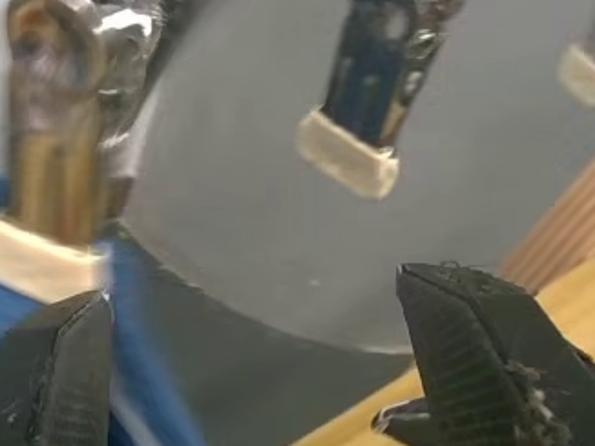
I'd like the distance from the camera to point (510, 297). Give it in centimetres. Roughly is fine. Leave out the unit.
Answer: 9
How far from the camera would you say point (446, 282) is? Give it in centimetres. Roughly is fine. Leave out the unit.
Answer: 9
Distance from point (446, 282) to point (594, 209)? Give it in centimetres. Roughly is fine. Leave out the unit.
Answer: 49
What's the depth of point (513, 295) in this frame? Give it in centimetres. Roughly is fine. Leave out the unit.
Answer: 9
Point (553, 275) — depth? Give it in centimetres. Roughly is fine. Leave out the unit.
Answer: 55
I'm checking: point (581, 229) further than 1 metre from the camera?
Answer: no
